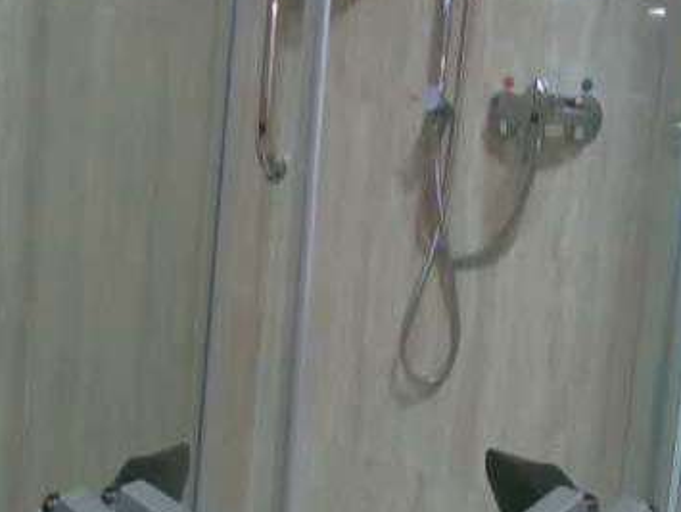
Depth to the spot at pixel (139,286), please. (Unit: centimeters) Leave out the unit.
102.2
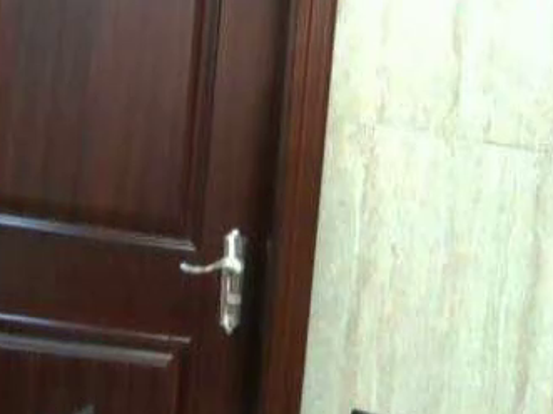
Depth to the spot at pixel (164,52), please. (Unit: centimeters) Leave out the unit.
100.3
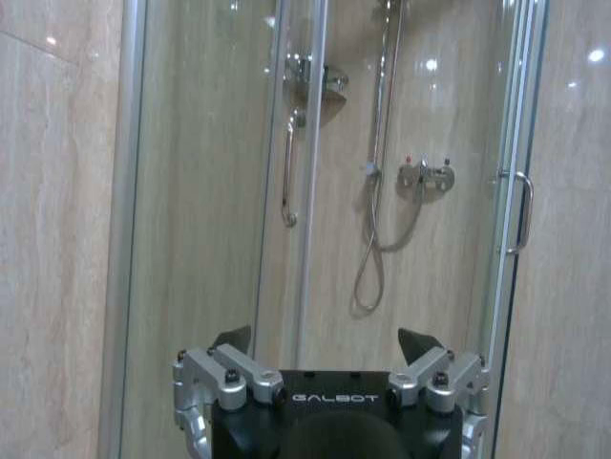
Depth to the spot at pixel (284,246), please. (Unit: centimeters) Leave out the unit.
59.4
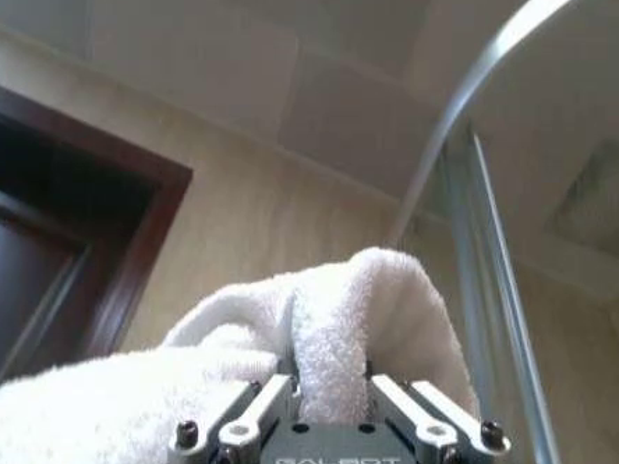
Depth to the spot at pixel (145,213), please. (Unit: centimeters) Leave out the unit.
111.8
